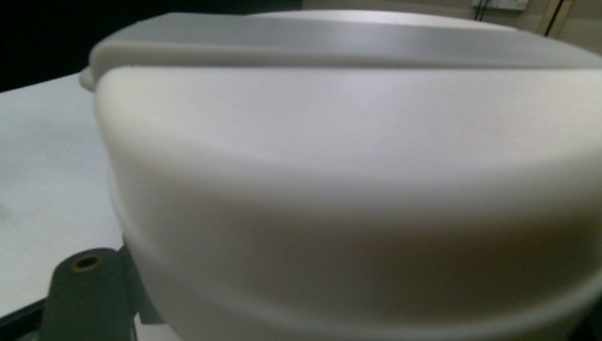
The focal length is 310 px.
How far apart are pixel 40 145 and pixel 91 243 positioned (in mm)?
139

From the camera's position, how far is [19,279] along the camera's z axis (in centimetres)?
14.8

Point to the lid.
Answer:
(355,176)

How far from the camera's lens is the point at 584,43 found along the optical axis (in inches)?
40.61

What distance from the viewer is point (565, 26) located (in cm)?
103.2

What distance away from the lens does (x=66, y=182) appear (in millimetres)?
209

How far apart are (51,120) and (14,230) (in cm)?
15.1

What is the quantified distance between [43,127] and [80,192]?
0.12 meters

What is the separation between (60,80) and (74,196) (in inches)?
9.90

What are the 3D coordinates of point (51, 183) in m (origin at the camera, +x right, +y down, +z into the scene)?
(-0.169, 0.009, 0.208)

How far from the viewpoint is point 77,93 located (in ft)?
1.09

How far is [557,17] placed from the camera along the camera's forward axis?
3.382 feet

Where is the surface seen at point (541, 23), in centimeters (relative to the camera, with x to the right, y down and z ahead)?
(83.4, -50.7, 105.9)

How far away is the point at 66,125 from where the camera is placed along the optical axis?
0.899 feet

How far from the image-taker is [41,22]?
25.96 inches
